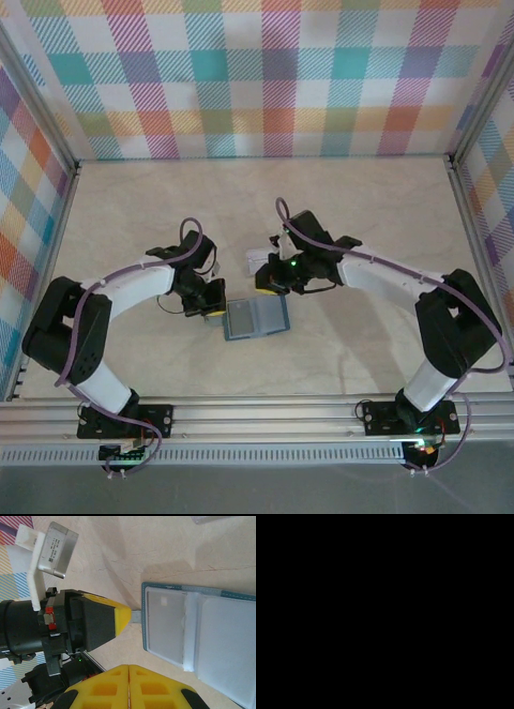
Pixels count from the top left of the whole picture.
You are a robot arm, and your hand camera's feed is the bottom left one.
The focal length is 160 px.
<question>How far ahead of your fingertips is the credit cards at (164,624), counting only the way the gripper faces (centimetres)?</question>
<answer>9.8 centimetres</answer>
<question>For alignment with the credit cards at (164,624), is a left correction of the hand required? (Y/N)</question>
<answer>N</answer>
